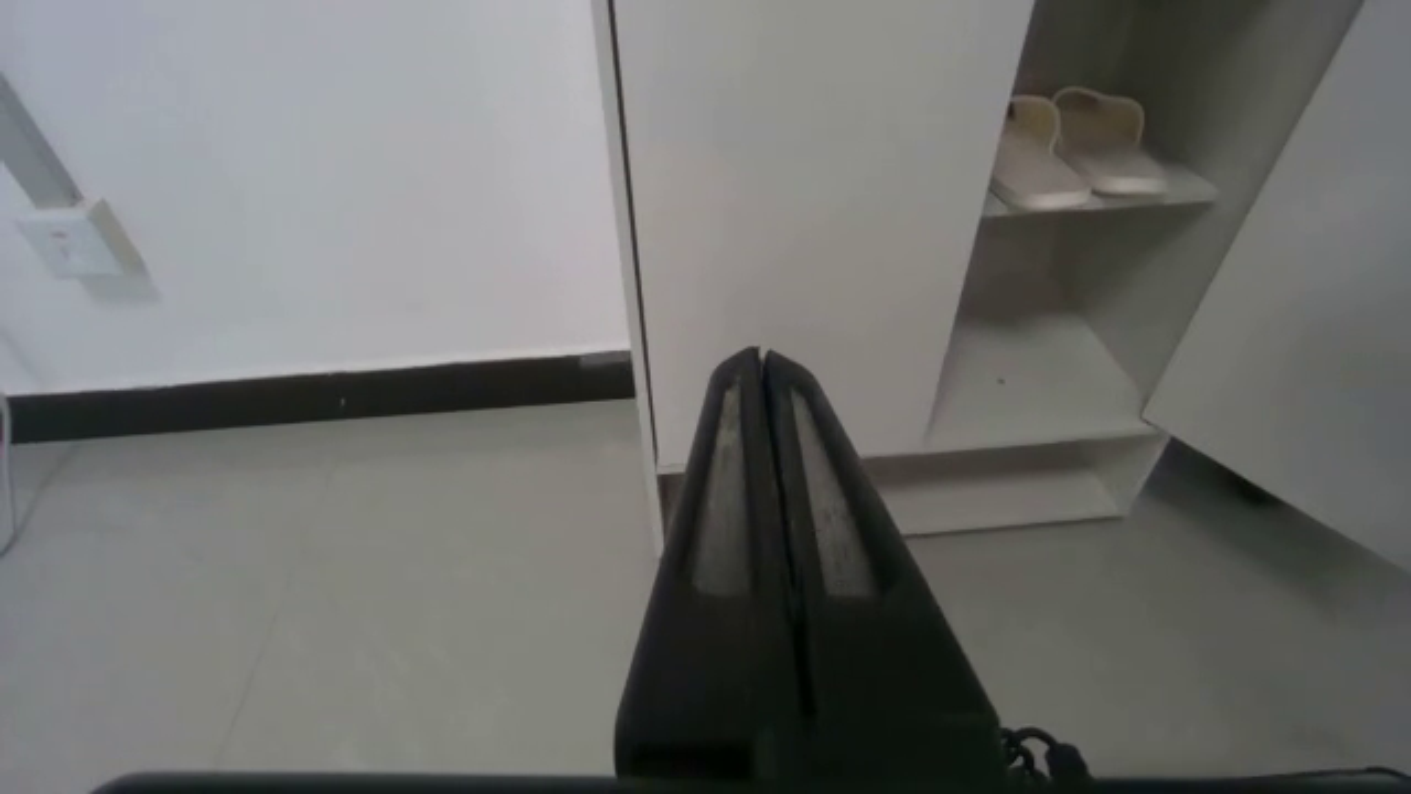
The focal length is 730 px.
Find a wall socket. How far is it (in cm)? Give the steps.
Pixel: (80, 243)
Edges: (72, 208), (85, 277)
Span in the image = √((85 − 72)² + (277 − 208)²) = 70 px
Real span ≈ 6.7 cm
Depth = focal length × real span ÷ span in the image = 730 × 6.7 ÷ 70 = 69.9 cm
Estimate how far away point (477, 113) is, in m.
0.642
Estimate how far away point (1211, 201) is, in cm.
55.9
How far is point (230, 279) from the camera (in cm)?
72.6
